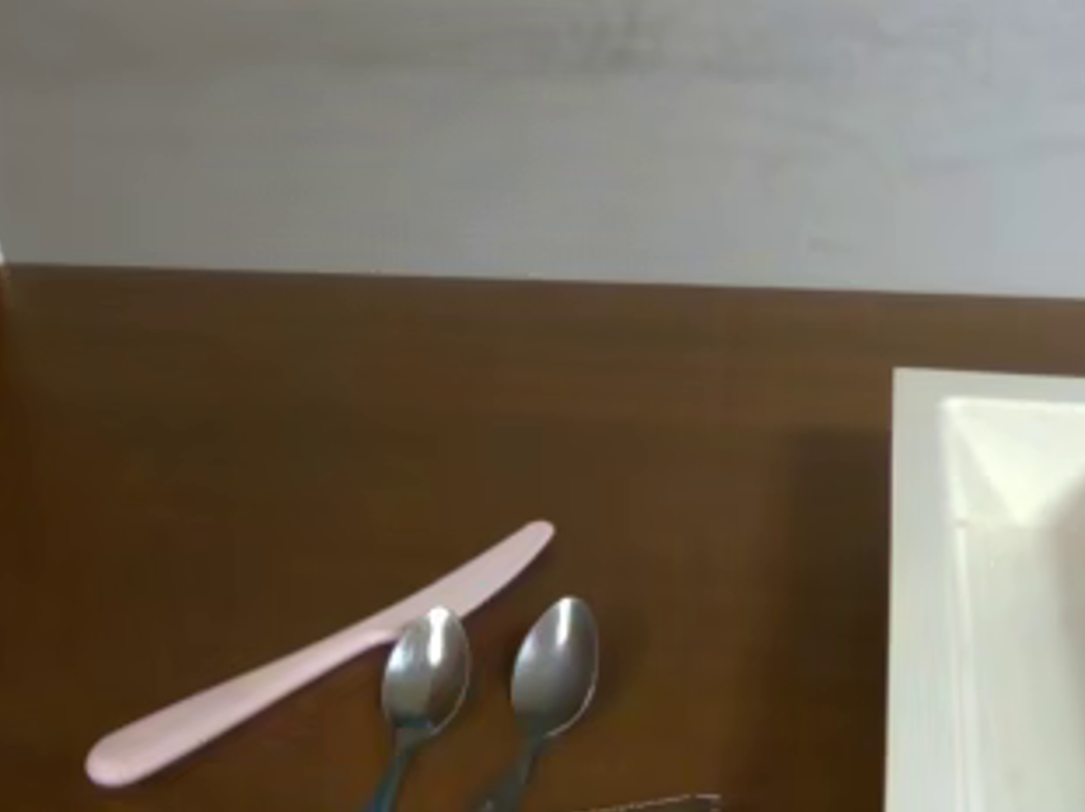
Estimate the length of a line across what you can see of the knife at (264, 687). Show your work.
True size ≈ 16.4 cm
Endpoints: (89, 775), (540, 549)
Size in pixels = √((540 − 89)² + (775 − 549)²) = 504 px
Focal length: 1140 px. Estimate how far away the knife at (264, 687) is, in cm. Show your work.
Depth = focal length × true size / size in pixels = 1140 × 16.4 / 504 = 37.1 cm
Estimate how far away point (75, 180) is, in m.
0.662
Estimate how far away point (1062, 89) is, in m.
0.536
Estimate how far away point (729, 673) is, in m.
0.364
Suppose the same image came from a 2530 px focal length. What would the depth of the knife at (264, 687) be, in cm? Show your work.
Depth = focal length × true size / size in pixels = 2530 × 16.4 / 504 = 82.3 cm
